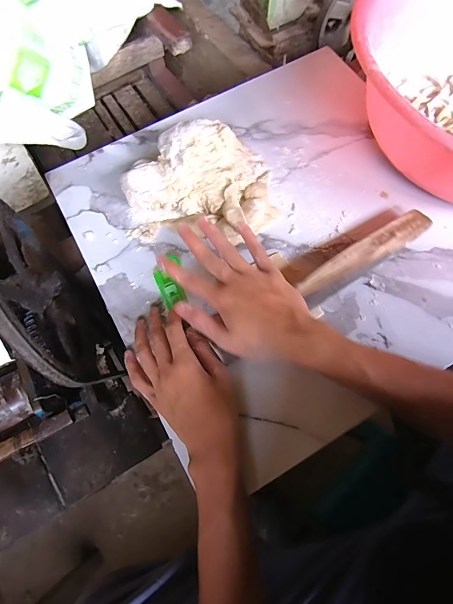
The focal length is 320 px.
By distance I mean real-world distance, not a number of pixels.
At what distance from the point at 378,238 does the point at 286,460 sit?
277mm

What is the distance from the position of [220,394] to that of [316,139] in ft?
1.276

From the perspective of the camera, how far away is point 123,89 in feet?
3.374

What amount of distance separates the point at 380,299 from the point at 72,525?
45.13 inches

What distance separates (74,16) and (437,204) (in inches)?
31.72

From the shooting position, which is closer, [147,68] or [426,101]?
[426,101]

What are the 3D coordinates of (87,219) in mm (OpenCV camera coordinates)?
(-189, -112, 437)

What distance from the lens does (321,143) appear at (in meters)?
0.471

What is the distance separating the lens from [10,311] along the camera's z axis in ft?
0.954

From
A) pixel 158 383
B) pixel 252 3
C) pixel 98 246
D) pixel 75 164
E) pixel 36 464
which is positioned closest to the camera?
pixel 158 383

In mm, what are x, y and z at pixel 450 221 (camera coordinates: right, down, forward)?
(294, -106, 423)

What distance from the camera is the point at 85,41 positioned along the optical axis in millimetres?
715

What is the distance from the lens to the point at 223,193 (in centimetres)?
41.8

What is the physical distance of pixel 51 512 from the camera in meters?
0.523

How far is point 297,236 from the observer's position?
0.422 meters

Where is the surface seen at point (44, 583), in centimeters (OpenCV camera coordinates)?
(-53.8, 83.1, 95.3)

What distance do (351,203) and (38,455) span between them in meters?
0.636

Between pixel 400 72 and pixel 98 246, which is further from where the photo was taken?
pixel 400 72

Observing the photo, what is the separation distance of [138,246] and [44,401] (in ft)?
0.693

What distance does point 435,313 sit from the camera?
387 mm

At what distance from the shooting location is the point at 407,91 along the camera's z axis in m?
0.498

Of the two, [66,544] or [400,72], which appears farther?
[66,544]

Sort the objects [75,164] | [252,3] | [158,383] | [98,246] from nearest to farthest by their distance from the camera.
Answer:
[158,383], [98,246], [75,164], [252,3]
